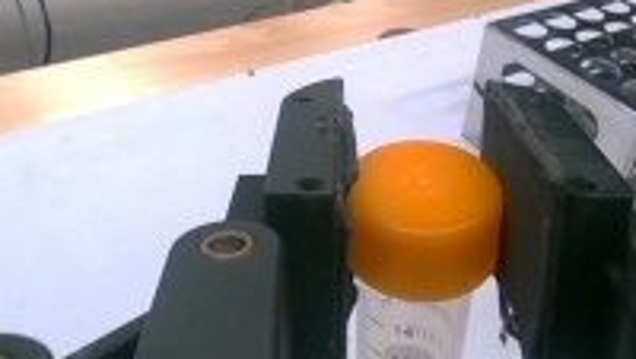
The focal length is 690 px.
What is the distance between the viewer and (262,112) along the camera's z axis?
1.361 feet

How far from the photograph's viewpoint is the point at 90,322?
288mm

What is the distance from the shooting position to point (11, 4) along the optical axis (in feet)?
6.074

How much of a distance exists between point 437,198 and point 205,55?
434mm

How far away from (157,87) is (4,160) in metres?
0.126

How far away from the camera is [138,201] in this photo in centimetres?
34.7

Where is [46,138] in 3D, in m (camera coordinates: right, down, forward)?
(-0.149, -0.023, 0.384)

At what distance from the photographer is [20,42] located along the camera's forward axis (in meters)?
1.730

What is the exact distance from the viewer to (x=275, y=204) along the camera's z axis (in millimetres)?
77

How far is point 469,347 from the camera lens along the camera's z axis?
0.939 feet

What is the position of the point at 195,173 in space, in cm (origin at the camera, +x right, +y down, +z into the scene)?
(-6.4, -0.4, 36.7)

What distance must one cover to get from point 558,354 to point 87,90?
42.7cm

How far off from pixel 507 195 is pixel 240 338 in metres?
0.047

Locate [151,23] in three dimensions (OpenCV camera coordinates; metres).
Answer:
(-0.489, -0.459, 2.017)

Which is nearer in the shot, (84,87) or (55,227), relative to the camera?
(55,227)

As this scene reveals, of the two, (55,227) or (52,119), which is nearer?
(55,227)

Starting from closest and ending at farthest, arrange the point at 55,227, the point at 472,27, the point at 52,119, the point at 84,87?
1. the point at 55,227
2. the point at 52,119
3. the point at 84,87
4. the point at 472,27

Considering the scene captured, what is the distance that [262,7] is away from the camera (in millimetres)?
2138

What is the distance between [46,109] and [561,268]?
417mm

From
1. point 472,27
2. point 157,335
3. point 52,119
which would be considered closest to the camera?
point 157,335

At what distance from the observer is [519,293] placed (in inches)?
3.44
